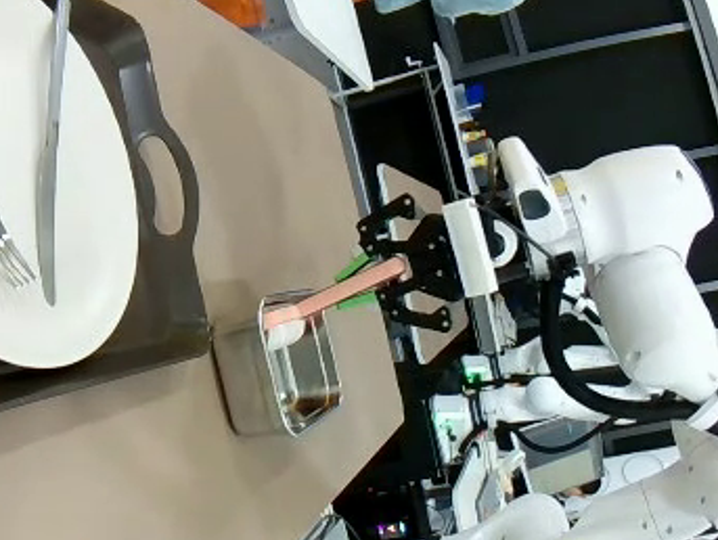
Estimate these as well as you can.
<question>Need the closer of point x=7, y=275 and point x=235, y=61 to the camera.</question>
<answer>Point x=7, y=275</answer>
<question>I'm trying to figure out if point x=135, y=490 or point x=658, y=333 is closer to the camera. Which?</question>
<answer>Point x=135, y=490</answer>
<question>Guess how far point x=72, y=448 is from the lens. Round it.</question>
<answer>Approx. 0.44 m</answer>
